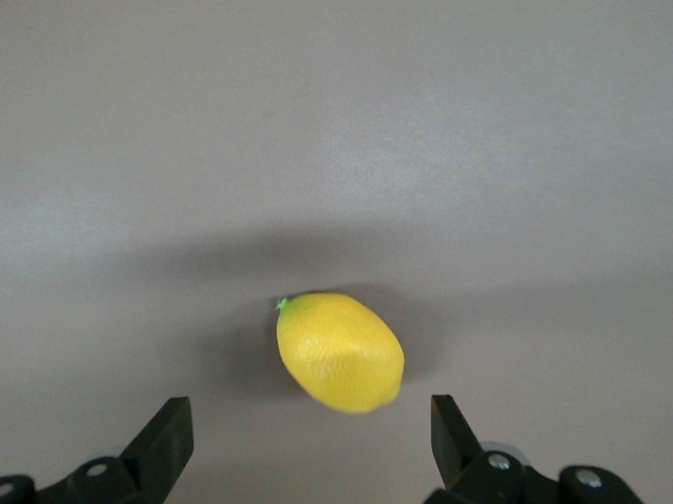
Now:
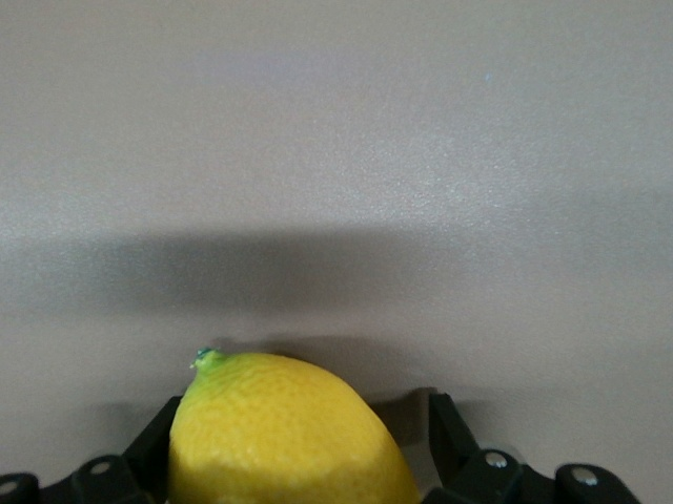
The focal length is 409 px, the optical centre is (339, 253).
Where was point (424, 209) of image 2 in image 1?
[403, 205]
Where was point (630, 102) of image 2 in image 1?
[505, 142]
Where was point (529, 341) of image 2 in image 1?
[463, 269]
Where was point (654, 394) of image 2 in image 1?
[528, 291]
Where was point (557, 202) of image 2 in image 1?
[472, 196]
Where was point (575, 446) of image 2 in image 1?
[490, 321]
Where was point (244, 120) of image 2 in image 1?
[307, 167]
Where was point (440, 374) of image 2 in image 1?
[418, 289]
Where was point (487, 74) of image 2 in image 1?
[431, 133]
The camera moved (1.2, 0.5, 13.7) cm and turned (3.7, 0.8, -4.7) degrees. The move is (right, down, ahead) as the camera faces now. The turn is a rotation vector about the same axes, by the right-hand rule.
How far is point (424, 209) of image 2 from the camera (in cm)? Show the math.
Match in image 1: (403, 205)
Lens distortion: small
Corrected for the turn = (403, 205) rotated by (-3.7, -0.8, 4.7) degrees = (399, 237)
Disparity in y = 237 − 209 = 28 px
Pixels from centre = 237 − 253 = -16 px
Depth = (focal length × move down − pixels from centre × move ahead) / disparity = (409 × 0.5 − (-16) × 13.7) / 28 = (204.5 − (-219.2)) / 28 = 423.7 / 28 = 15.1 cm
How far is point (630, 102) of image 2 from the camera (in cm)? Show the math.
Match in image 1: (505, 142)
Lens distortion: small
Corrected for the turn = (505, 142) rotated by (-3.7, -0.8, 4.7) degrees = (503, 184)
Disparity in x = 503 − 630 = -127 px
Pixels from centre = 503 − 339 = 164 px
Depth = (focal length × move right − pixels from centre × move ahead) / disparity = (409 × 1.2 − 164 × 13.7) / (-127) = (490.8 − 2246.8) / (-127) = -1756 / (-127) = 13.8 cm
